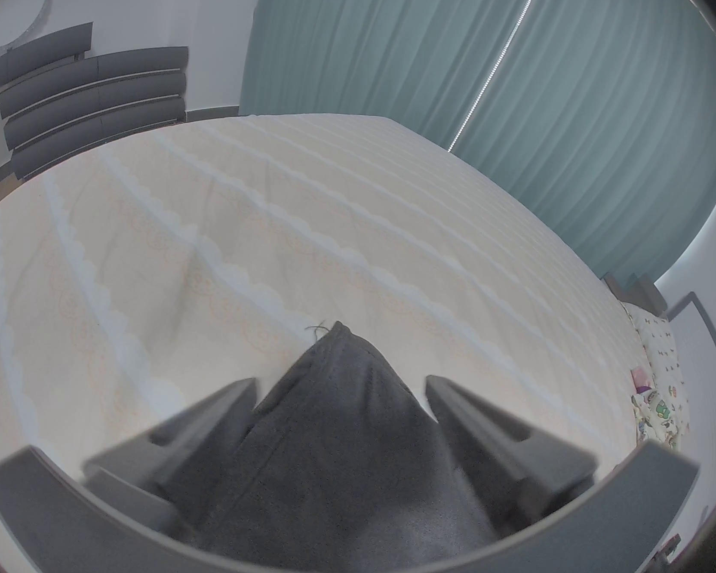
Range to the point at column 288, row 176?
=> 23 cm.
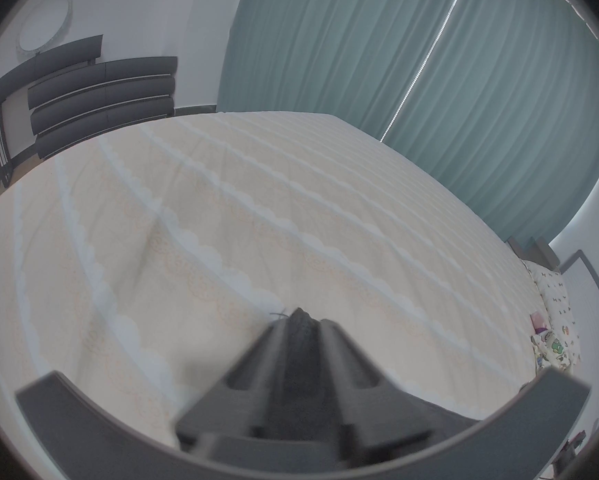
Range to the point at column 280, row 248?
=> 16 cm.
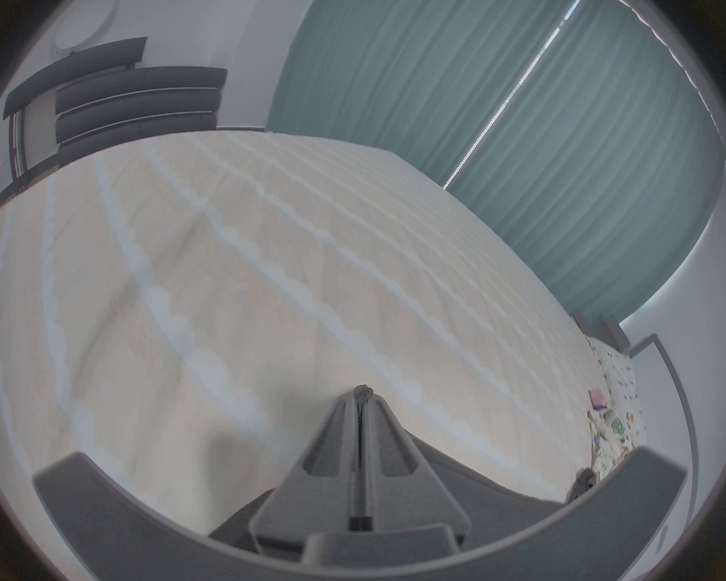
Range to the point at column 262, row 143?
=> 31 cm.
